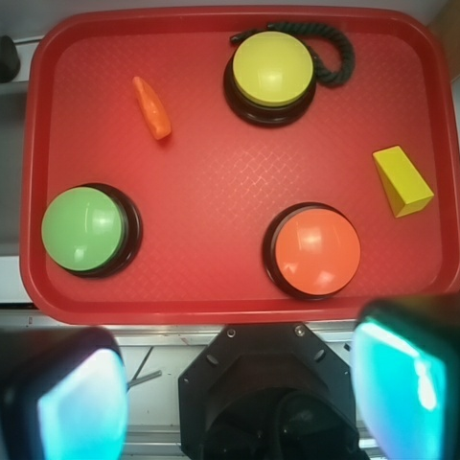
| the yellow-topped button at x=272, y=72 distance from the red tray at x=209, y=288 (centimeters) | 21.0 |
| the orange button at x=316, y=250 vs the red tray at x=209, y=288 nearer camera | orange button |
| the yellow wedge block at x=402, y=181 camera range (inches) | 11.7 |
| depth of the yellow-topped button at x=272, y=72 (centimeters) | 28.7 |
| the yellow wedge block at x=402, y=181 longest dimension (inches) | 2.7 |
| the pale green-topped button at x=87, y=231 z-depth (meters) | 0.261 |
